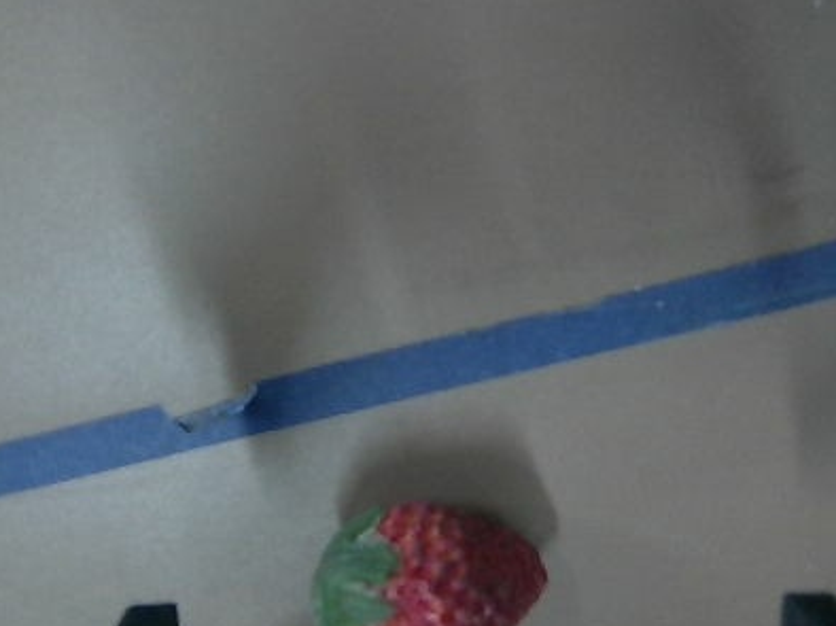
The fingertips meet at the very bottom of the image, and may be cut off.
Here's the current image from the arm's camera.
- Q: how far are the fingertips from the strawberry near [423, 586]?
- Distance is 0.017 meters.
